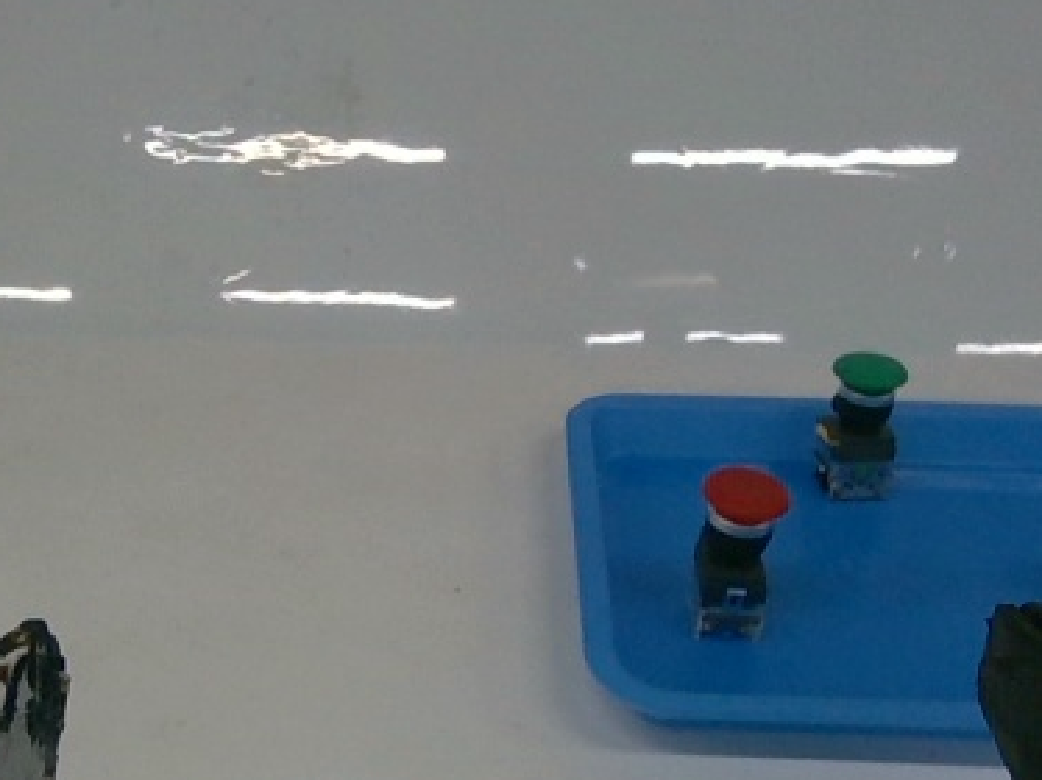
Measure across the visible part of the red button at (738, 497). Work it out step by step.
True size ≈ 3.7 cm
Endpoints: (706, 497), (789, 497)
Size in the image = 789 − 706 = 83 px
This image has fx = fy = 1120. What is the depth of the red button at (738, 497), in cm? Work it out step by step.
Distance = focal length × true size / size in the image = 1120 × 3.7 / 83 = 49.9 cm
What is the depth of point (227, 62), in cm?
79.8
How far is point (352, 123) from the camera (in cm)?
79.9
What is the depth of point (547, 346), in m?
0.80
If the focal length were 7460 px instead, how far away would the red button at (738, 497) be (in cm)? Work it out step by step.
Distance = focal length × true size / size in the image = 7460 × 3.7 / 83 = 332.6 cm
